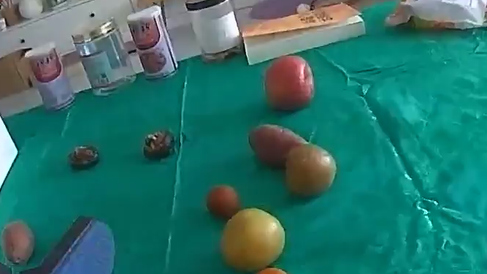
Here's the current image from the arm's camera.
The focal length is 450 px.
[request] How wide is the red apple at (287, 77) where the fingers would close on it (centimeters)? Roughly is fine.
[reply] approximately 6 centimeters
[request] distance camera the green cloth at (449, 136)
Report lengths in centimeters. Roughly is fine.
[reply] approximately 45 centimeters
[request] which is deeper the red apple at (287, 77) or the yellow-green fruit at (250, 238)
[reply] the red apple
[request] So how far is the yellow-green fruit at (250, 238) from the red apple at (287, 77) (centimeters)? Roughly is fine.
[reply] approximately 25 centimeters
